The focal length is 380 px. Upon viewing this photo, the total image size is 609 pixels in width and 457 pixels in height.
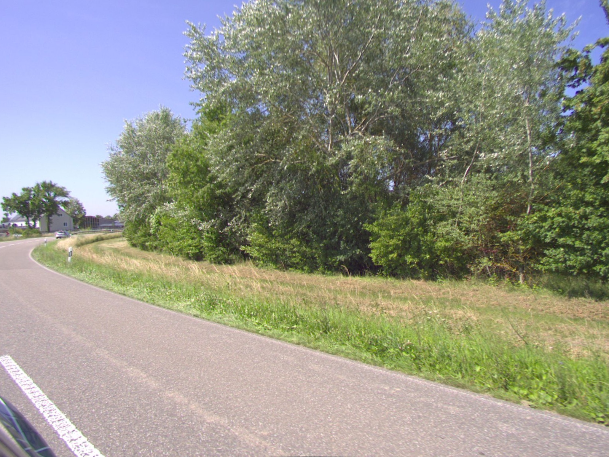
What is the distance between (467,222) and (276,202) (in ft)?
27.1

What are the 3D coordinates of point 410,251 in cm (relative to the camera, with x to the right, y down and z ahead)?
(415, 89, 1470)

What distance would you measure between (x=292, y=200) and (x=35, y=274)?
10542 mm

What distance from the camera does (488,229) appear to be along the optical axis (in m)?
12.9

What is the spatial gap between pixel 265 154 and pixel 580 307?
48.3 ft

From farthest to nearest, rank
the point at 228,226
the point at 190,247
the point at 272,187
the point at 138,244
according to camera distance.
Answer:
the point at 138,244 → the point at 190,247 → the point at 228,226 → the point at 272,187

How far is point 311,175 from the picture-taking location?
17.2 meters

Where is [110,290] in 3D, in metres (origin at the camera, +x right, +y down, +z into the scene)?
(-5.45, 1.70, 10.79)

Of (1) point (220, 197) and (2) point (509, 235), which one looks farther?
(1) point (220, 197)

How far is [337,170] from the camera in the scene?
18.0m

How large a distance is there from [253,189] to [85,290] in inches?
344

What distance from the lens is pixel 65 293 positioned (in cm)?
1024

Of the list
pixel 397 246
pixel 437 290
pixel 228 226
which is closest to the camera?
pixel 437 290

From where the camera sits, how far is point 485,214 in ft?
44.2

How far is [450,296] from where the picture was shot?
12270 millimetres

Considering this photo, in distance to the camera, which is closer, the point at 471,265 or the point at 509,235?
the point at 509,235

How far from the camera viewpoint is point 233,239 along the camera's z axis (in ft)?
78.2

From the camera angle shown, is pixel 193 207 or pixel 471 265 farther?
pixel 193 207

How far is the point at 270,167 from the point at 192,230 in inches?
304

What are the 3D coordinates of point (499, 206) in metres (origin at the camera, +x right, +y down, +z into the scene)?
(6.81, -0.76, 13.13)

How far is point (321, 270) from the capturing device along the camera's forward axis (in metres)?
17.5

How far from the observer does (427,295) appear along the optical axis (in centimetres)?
1257

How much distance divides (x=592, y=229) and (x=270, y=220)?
12.7 m
